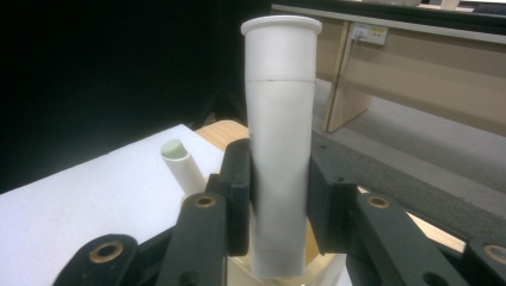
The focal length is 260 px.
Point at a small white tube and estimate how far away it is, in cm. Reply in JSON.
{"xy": [178, 157], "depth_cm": 12.3}
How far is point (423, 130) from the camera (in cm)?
181.7
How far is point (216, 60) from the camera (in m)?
1.07
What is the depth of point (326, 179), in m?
0.07
